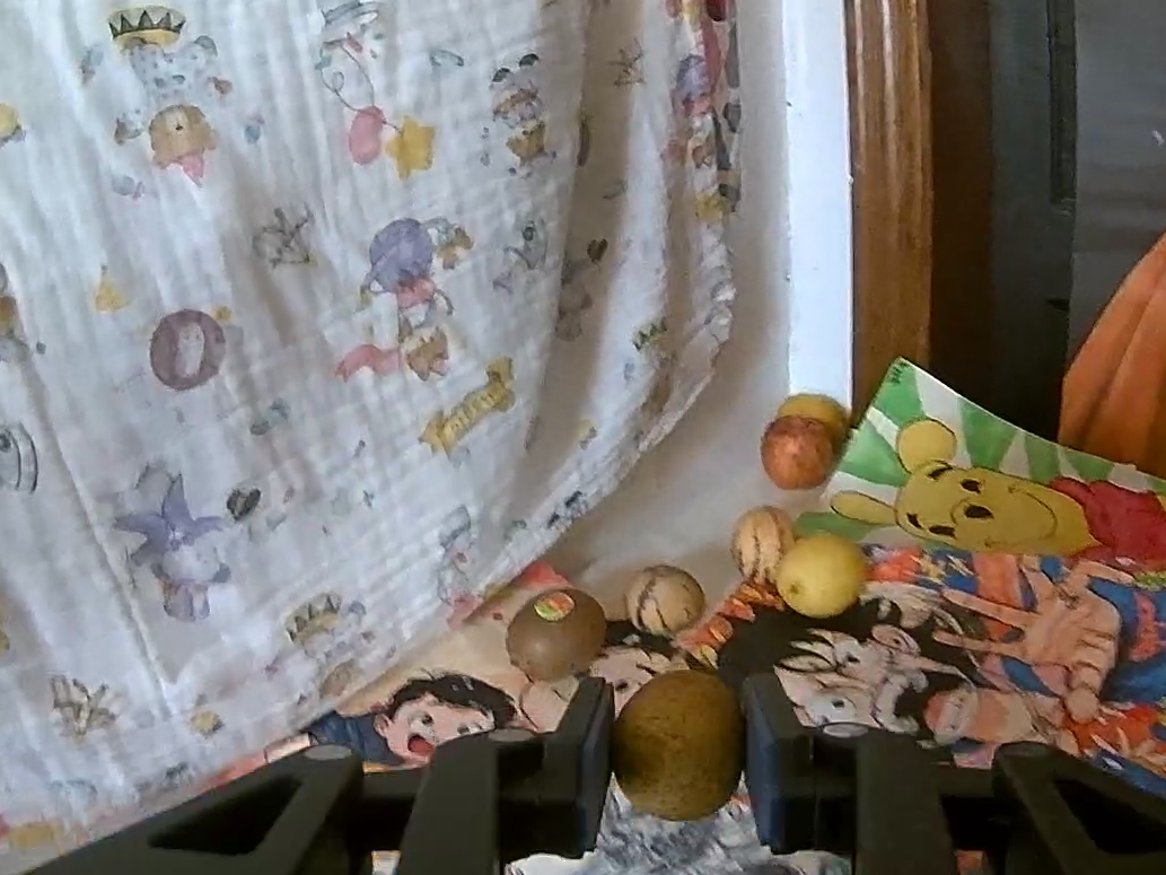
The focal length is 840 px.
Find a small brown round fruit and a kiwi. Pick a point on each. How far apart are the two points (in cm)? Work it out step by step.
Small brown round fruit: at (553, 636), depth ≈ 48.0 cm
Kiwi: at (678, 733), depth ≈ 13.8 cm
Offset in the image plane ≈ 8.3 cm
Depth offset = 48.0 - 13.8 = 34.2 cm
Total distance = √(offset in the image plane² + depth offset²) = √(8.3² + 34.2²) = 35.2 cm
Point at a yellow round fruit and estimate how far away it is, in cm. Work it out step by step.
Pixel: (823, 575)
Edge pixels: (803, 615), (838, 536)
Size in pixels = √((838 - 803)² + (615 - 536)²) = 86 px
Physical size ≈ 5.6 cm
Distance from the camera = focal length · physical size / size in pixels = 840 · 5.6 / 86 = 54.7 cm
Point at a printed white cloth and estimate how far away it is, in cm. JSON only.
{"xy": [252, 192], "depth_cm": 32.1}
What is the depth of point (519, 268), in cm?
45.9
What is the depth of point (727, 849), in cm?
36.6
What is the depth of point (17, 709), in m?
0.273
